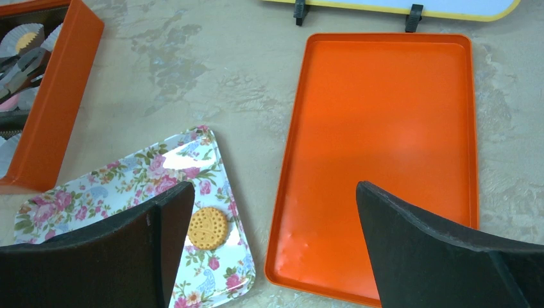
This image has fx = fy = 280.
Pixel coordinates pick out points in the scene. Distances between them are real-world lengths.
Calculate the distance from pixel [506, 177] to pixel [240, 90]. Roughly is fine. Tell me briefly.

~327mm

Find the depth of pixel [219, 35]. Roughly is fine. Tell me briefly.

Approximately 430mm.

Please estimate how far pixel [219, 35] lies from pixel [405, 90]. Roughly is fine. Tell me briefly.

roughly 284mm

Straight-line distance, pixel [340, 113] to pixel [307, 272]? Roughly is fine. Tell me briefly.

190mm or so.

